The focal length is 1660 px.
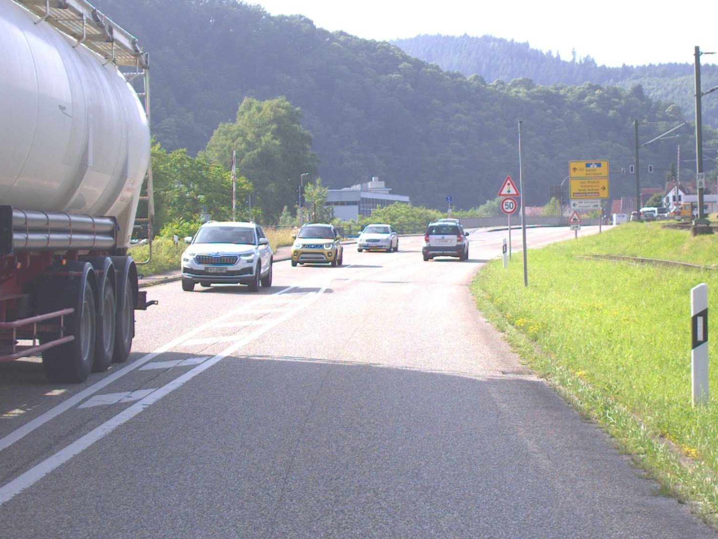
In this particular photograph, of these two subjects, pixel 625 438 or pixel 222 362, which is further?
pixel 222 362

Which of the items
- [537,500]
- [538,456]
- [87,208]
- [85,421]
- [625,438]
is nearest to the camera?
[537,500]

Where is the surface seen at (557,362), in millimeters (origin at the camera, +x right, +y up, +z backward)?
(2164, -1001, -18084)

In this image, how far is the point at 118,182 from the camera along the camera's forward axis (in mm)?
18286

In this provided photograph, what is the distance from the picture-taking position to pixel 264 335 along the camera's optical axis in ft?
74.5

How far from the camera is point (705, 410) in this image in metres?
11.6

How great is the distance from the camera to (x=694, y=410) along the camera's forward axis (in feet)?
37.1

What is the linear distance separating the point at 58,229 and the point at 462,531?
23.9 feet

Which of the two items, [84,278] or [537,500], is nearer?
[537,500]

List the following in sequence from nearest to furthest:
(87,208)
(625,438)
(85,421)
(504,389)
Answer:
1. (625,438)
2. (85,421)
3. (504,389)
4. (87,208)

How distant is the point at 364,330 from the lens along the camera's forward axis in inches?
939

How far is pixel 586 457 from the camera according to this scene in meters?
11.2

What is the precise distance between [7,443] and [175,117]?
11.1 m

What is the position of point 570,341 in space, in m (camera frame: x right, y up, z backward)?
(2.44, -0.83, -19.21)

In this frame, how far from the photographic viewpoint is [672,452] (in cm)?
1085

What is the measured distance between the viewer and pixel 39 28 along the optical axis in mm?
14169

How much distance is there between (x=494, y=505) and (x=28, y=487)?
270cm

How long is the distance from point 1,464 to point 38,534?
234cm

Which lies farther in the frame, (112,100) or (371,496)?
(112,100)

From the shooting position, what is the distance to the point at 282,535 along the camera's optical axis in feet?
27.1

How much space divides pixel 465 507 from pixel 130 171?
10493 mm

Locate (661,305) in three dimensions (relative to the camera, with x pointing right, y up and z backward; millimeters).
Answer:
(4613, -542, -25333)

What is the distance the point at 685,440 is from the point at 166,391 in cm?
553
